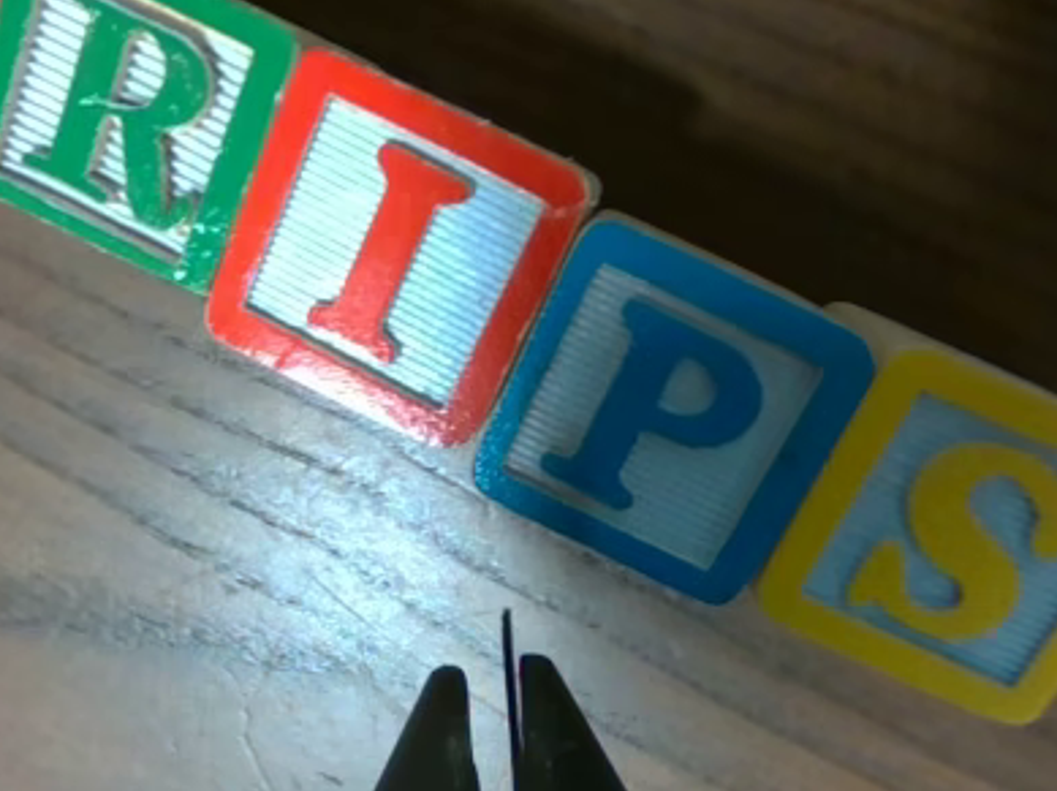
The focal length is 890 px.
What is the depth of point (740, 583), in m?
0.085
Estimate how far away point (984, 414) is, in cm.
7.9
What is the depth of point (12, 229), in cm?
12.3
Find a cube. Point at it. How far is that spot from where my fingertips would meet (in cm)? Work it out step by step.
Where the fingertips would meet: at (464, 741), depth: about 9.5 cm
Cube: at (688, 381), depth: about 8.2 cm
Forward = object depth - fingertip depth = 8.2 - 9.5 = -1.3 cm
Right of the fingertips: about 2.1 cm
Down from the fingertips: about -3.8 cm
Straight-line distance = sqrt(forward^2 + right^2 + down^2) = sqrt((-1.3)^2 + 2.1^2 + (-3.8)^2) = 4.5 cm
